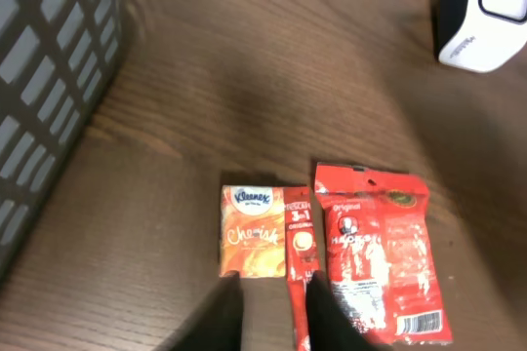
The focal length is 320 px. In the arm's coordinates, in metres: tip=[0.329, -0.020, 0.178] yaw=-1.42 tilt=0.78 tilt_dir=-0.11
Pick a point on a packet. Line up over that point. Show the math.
Packet: at (373, 201)
Where the gripper would land: (211, 276)
Gap right in the picture ≈ 0.136 m
Gap up in the picture ≈ 0.066 m
Picture right, in the arm's axes = (cos(yaw), sin(yaw)) = (cos(-1.42), sin(-1.42)) = (0.150, -0.989)
Picture up, in the arm's axes = (-sin(yaw), cos(yaw)) = (0.989, 0.150)
Move = gap right * picture right + gap up * picture up = 0.136 * (0.150, -0.989) + 0.066 * (0.989, 0.150) = (0.086, -0.125) m
Goal = tip + move = (0.329, -0.020) + (0.086, -0.125) = (0.415, -0.145) m
Distance to move = sqrt(0.086^2 + (-0.125)^2) = 0.152 m
Lined up already (within 0.02 m)? 0.152 >= 0.02, so no
